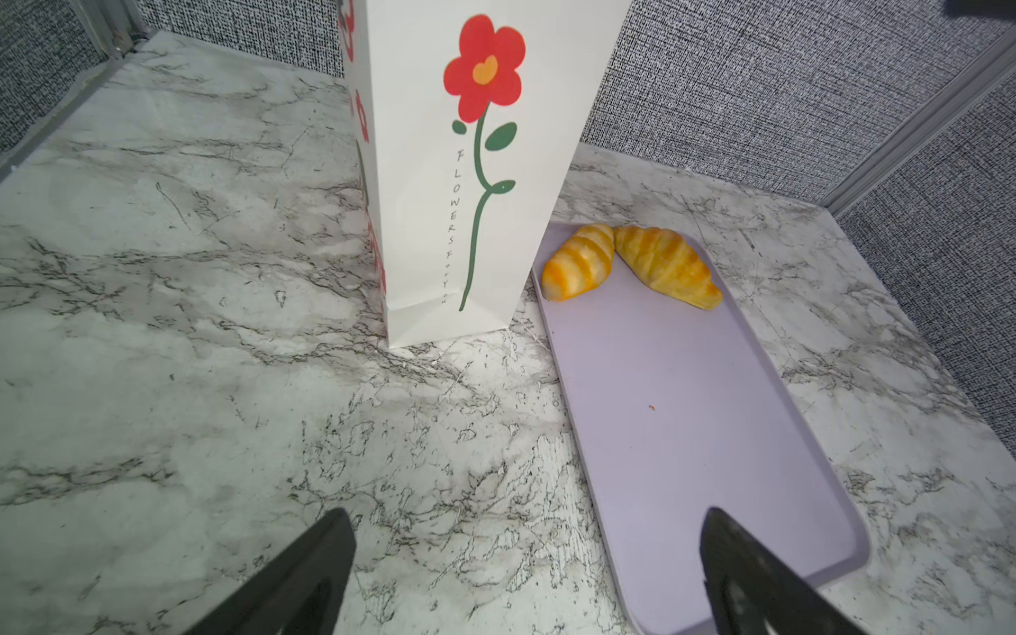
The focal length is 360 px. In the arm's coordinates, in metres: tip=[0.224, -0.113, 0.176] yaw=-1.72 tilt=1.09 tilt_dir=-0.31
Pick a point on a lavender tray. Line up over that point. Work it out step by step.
Lavender tray: at (693, 435)
Where the gripper would land: (441, 564)
Offset right in the picture ≈ 0.224 m
Offset up in the picture ≈ 0.098 m
Picture right, in the arm's axes = (cos(yaw), sin(yaw)) = (cos(-1.72), sin(-1.72)) = (-0.149, -0.989)
Picture up, in the arm's axes = (-sin(yaw), cos(yaw)) = (0.989, -0.149)
Move = offset right * picture right + offset up * picture up = 0.224 * (-0.149, -0.989) + 0.098 * (0.989, -0.149) = (0.064, -0.236) m
Target = tip + move = (0.224, -0.113) + (0.064, -0.236) = (0.288, -0.349) m
Length of the move = sqrt(0.064^2 + (-0.236)^2) = 0.245 m
Lined up before moving (within 0.02 m)? 0.245 >= 0.02, so no
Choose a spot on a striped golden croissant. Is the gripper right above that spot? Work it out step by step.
Striped golden croissant: at (654, 250)
Where the gripper would land: (441, 564)
Offset right in the picture ≈ 0.203 m
Offset up in the picture ≈ 0.285 m
Picture right, in the arm's axes = (cos(yaw), sin(yaw)) = (cos(-1.72), sin(-1.72)) = (-0.149, -0.989)
Picture up, in the arm's axes = (-sin(yaw), cos(yaw)) = (0.989, -0.149)
Move = offset right * picture right + offset up * picture up = 0.203 * (-0.149, -0.989) + 0.285 * (0.989, -0.149) = (0.252, -0.243) m
Target = tip + move = (0.224, -0.113) + (0.252, -0.243) = (0.476, -0.356) m
Length of the move = sqrt(0.252^2 + (-0.243)^2) = 0.350 m
Lined up (within 0.02 m)? 0.350 >= 0.02, so no
